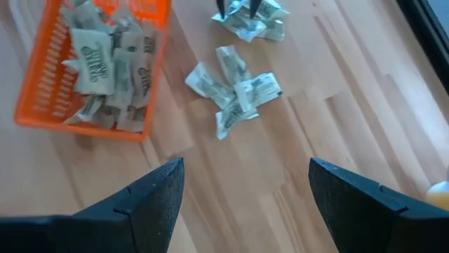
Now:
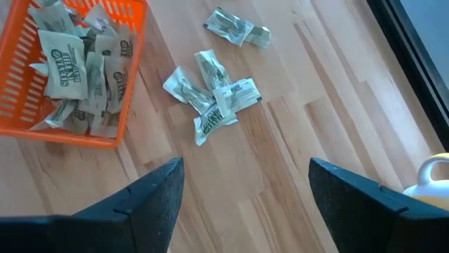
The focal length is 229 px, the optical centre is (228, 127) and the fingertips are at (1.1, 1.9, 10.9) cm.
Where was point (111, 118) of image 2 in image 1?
[136, 113]
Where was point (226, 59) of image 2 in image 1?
[247, 54]
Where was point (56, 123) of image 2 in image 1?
[86, 117]
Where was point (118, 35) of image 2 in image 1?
[142, 32]
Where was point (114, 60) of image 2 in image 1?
[138, 56]
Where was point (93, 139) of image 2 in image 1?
[119, 133]
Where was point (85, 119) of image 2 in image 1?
[111, 114]
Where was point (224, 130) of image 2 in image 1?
[245, 125]
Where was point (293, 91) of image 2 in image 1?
[314, 85]
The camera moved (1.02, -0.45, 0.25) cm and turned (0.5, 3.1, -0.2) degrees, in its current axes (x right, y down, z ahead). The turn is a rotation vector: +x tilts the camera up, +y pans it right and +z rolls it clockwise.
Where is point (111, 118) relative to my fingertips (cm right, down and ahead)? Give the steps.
Match in image 1: (136, 113)
Lens distortion: small, but there's too little parallax to triangulate reliably
Depth by eye ≈ 23.8 cm
Right of the camera = (x - centre x) · depth / focal length = (111 - 228) · 23.8 / 229 = -12.2 cm
Down from the camera = (y - centre y) · depth / focal length = (118 - 127) · 23.8 / 229 = -0.9 cm
Offset = (right, down, depth) - fingertips = (-12.2, -0.9, 23.8) - (1.1, 1.9, 10.9) = (-13.3, -2.8, 12.9) cm
Between the fingers? no
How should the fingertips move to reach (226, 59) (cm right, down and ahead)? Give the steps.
Match in image 1: (247, 54)
Lens distortion: small
Without the rotation = (247, 54) rotated by (-0.5, -3.1, 0.2) degrees = (235, 56)
Shift in x = 235 - 226 = 9 px, too small to triangulate
Depth by eye ≈ 29.5 cm
Right of the camera = (x - centre x) · depth / focal length = (226 - 228) · 29.5 / 229 = -0.3 cm
Down from the camera = (y - centre y) · depth / focal length = (59 - 127) · 29.5 / 229 = -8.8 cm
Offset = (right, down, depth) - fingertips = (-0.3, -8.8, 29.5) - (1.1, 1.9, 10.9) = (-1.4, -10.7, 18.6) cm
Between the fingers? no
